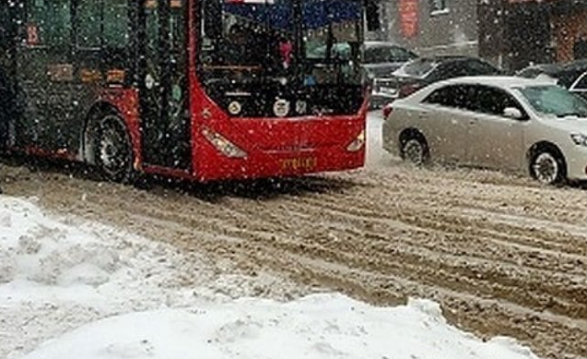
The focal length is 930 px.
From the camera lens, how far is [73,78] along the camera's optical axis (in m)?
12.4

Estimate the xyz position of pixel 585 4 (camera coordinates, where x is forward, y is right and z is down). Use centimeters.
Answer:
(3024, 948, -568)

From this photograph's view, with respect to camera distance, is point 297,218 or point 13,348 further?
point 297,218

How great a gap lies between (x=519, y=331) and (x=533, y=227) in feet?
11.6

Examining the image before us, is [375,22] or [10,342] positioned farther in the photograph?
[375,22]

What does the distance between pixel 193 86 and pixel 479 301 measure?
510 centimetres

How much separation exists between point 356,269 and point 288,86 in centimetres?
401

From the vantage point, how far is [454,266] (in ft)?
25.5

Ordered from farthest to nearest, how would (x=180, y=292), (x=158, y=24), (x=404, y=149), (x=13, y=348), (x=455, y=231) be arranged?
(x=404, y=149)
(x=158, y=24)
(x=455, y=231)
(x=180, y=292)
(x=13, y=348)

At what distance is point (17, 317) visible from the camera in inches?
231

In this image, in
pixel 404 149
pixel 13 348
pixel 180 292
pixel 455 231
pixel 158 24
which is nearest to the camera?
pixel 13 348

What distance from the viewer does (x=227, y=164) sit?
11.0 m

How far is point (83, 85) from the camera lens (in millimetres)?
12276

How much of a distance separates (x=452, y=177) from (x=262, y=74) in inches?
139

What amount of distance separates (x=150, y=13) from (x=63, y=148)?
271cm

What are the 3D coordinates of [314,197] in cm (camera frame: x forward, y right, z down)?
(1156, 26, 22)

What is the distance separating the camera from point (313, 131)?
11482 mm

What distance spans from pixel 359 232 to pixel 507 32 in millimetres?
23635

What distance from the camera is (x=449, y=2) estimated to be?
33.9m

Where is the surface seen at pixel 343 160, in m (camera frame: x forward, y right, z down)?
(11.90, 0.63, -0.25)

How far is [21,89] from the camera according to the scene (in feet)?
43.6

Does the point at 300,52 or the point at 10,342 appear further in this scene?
the point at 300,52

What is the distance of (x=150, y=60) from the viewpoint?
11.3 meters
